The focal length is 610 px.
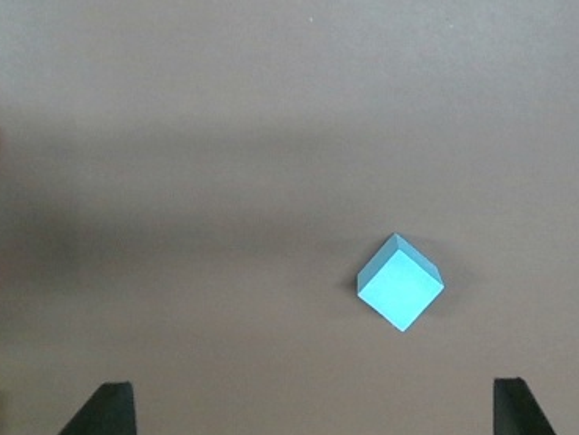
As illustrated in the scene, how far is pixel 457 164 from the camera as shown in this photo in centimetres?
59.8

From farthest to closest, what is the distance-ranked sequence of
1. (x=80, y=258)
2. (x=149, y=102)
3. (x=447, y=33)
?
(x=80, y=258)
(x=149, y=102)
(x=447, y=33)

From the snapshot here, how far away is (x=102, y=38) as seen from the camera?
0.607m

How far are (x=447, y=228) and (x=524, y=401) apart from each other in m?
0.495

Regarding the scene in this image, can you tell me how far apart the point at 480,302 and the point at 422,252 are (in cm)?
8.3

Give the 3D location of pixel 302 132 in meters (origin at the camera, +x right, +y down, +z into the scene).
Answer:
(0.013, -0.086, 0.608)

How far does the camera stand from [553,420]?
0.653m

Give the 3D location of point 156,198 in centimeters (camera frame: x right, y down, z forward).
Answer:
(-13.5, -2.1, 64.2)

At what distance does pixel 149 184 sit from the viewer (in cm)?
63.9

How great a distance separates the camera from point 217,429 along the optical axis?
0.699 meters

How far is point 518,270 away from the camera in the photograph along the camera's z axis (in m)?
0.617

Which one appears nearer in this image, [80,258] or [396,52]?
[396,52]

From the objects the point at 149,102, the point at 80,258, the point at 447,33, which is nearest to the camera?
the point at 447,33

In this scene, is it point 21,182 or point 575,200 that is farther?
point 21,182

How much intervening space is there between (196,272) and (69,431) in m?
0.520

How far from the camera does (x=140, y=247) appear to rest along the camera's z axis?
657mm

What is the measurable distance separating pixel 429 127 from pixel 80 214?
0.369 meters

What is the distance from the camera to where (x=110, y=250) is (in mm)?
662

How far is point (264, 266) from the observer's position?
0.647 m

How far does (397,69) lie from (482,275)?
9.08 inches

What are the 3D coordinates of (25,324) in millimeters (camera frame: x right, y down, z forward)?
(-279, 112, 693)

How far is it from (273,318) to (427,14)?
1.145 ft

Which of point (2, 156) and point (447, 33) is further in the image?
point (2, 156)
